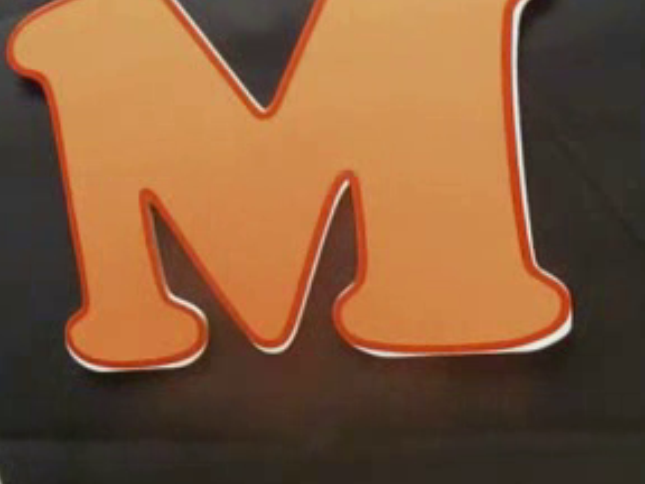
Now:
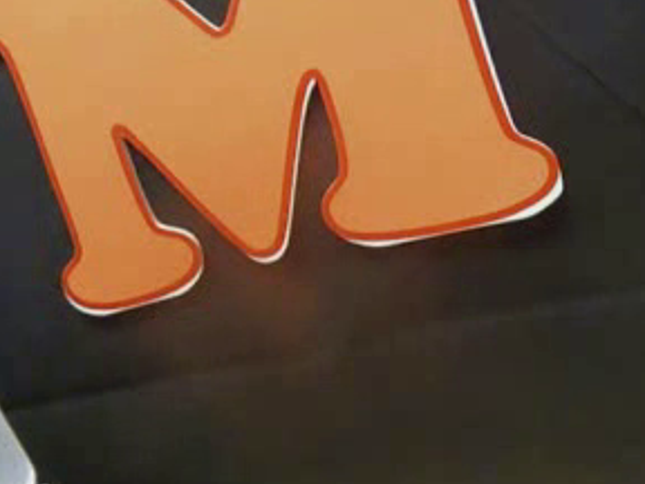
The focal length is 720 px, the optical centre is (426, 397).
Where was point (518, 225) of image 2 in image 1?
[521, 355]
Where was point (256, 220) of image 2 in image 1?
[267, 309]
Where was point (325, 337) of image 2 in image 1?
[313, 429]
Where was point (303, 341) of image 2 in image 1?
[291, 430]
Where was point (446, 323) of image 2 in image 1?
[433, 434]
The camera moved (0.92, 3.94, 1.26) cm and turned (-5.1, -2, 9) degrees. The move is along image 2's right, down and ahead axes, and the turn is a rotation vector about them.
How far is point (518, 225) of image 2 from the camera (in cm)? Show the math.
Match in image 1: (521, 355)
Lens distortion: too large to triangulate
Estimated depth ≈ 44.7 cm
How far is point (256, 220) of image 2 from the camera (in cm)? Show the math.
Match in image 1: (267, 309)
Lens distortion: too large to triangulate
Estimated depth ≈ 45.1 cm
